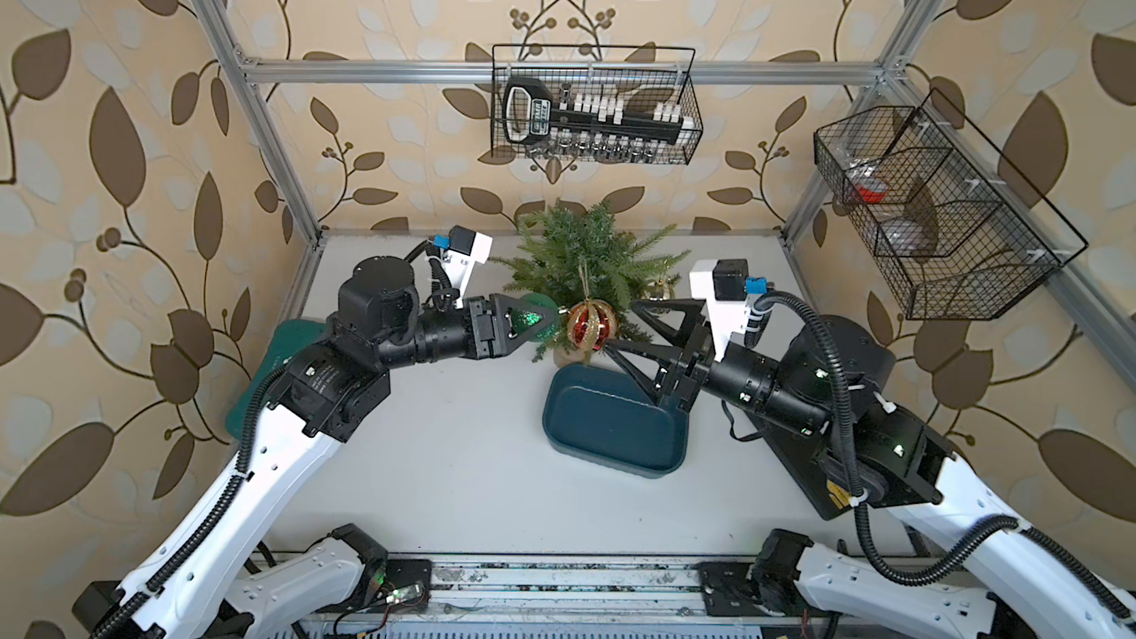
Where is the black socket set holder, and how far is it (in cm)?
(595, 125), 84.9 cm
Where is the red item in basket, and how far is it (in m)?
(868, 197), 0.837 m
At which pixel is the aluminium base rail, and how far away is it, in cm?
(516, 588), 76.4 cm
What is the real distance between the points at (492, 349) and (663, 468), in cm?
44.7
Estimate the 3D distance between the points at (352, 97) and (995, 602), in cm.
116.8
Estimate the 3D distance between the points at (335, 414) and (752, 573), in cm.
60.6
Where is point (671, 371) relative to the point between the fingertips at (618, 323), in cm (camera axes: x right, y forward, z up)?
3.3, -8.2, -3.7
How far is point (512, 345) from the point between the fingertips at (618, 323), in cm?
11.9
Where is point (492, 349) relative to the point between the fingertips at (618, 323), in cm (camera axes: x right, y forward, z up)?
-13.6, -2.1, -2.5
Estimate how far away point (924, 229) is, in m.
0.810
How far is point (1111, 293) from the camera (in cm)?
58.8
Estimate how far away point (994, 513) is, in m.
0.412
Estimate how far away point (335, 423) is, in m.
0.441
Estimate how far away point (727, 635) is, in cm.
72.1
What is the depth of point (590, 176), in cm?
114.8
